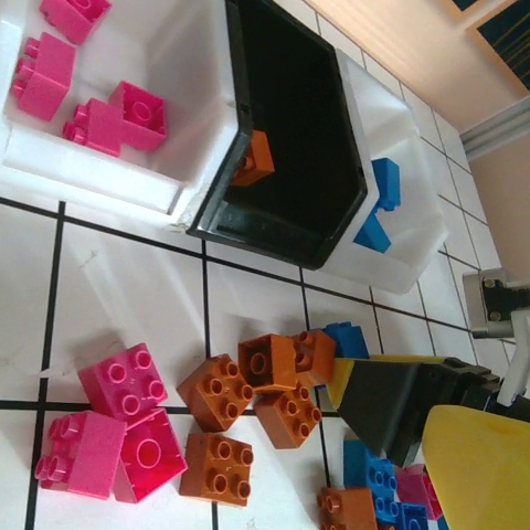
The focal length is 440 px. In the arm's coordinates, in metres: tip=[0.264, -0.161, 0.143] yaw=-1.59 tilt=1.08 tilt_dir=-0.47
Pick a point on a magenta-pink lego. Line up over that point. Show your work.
Magenta-pink lego: pixel (82, 463)
Spot straight below the gripper: (12, 453)
Offset right in the image ≈ 0.018 m
Offset up in the image ≈ -0.005 m
Image right, in the arm's axes = (cos(yaw), sin(yaw)) = (cos(-1.59), sin(-1.59)) = (-0.019, -1.000)
Image up, in the arm's axes = (-sin(yaw), cos(yaw)) = (1.000, -0.019)
Move = offset right · image right + offset up · image up = 0.018 · (-0.019, -1.000) + (-0.005) · (1.000, -0.019) = (-0.005, -0.018) m
Target = tip + move = (0.264, -0.161) + (-0.005, -0.018) = (0.259, -0.179) m
Length of the move = √((-0.005)² + (-0.018)²) = 0.019 m
Lined up to begin with (within 0.02 m)? 0.019 < 0.02, so yes
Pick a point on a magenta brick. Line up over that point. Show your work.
Magenta brick: pixel (152, 460)
Spot straight below the gripper: (12, 453)
Offset right in the image ≈ 0.058 m
Offset up in the image ≈ -0.002 m
Image right, in the arm's axes = (cos(yaw), sin(yaw)) = (cos(-1.59), sin(-1.59)) = (-0.019, -1.000)
Image up, in the arm's axes = (-sin(yaw), cos(yaw)) = (1.000, -0.019)
Move = offset right · image right + offset up · image up = 0.058 · (-0.019, -1.000) + (-0.002) · (1.000, -0.019) = (-0.003, -0.058) m
Target = tip + move = (0.264, -0.161) + (-0.003, -0.058) = (0.261, -0.219) m
Length of the move = √((-0.003)² + (-0.058)²) = 0.058 m
Lined up to begin with (within 0.02 m)? 0.058 ≥ 0.02, so no
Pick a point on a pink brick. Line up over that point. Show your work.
Pink brick: pixel (76, 19)
Spot straight below the gripper: (12, 453)
Offset right in the image ≈ -0.017 m (as if seen from straight overhead; perspective puts the point's pixel right of the landing spot)
Offset up in the image ≈ 0.242 m
Image right, in the arm's axes = (cos(yaw), sin(yaw)) = (cos(-1.59), sin(-1.59)) = (-0.019, -1.000)
Image up, in the arm's axes = (-sin(yaw), cos(yaw)) = (1.000, -0.019)
Move = offset right · image right + offset up · image up = -0.017 · (-0.019, -1.000) + 0.242 · (1.000, -0.019) = (0.242, 0.012) m
Target = tip + move = (0.264, -0.161) + (0.242, 0.012) = (0.506, -0.149) m
Length of the move = √(0.242² + 0.012²) = 0.242 m
Lined up to begin with (within 0.02 m)? 0.242 ≥ 0.02, so no
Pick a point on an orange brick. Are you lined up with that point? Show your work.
Orange brick: pixel (219, 460)
Spot straight below the gripper: (12, 453)
Offset right in the image ≈ 0.099 m
Offset up in the image ≈ -0.001 m
Image right, in the arm's axes = (cos(yaw), sin(yaw)) = (cos(-1.59), sin(-1.59)) = (-0.019, -1.000)
Image up, in the arm's axes = (-sin(yaw), cos(yaw)) = (1.000, -0.019)
Move = offset right · image right + offset up · image up = 0.099 · (-0.019, -1.000) + (-0.001) · (1.000, -0.019) = (-0.003, -0.099) m
Target = tip + move = (0.264, -0.161) + (-0.003, -0.099) = (0.261, -0.260) m
Length of the move = √((-0.003)² + (-0.099)²) = 0.099 m
Lined up (within 0.02 m)? 0.099 ≥ 0.02, so no
